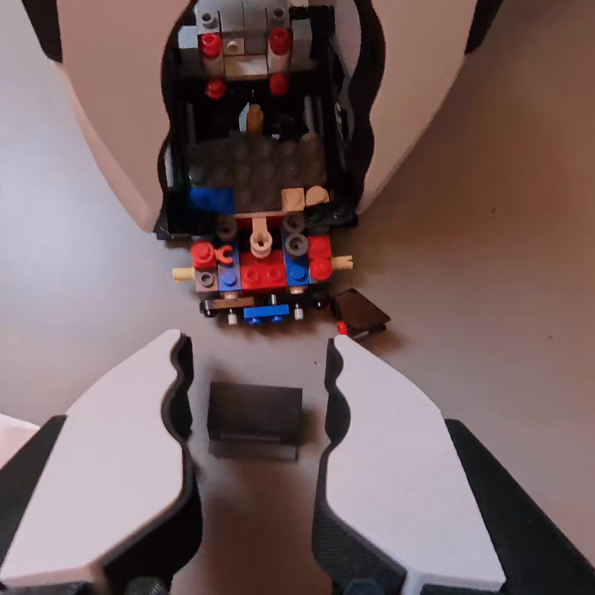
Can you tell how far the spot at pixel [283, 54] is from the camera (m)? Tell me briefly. The spot at pixel [283, 54] sits 0.163 meters from the camera.
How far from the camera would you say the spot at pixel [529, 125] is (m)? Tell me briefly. The spot at pixel [529, 125] has a depth from the camera of 0.194 meters.
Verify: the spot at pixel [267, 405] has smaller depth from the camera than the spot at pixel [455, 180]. Yes.
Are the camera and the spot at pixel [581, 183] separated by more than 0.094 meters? Yes.
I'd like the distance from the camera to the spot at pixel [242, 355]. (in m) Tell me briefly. The distance between the lens and the spot at pixel [242, 355] is 0.156 meters.
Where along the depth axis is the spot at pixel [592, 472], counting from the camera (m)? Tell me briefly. The distance between the lens and the spot at pixel [592, 472] is 0.158 meters.
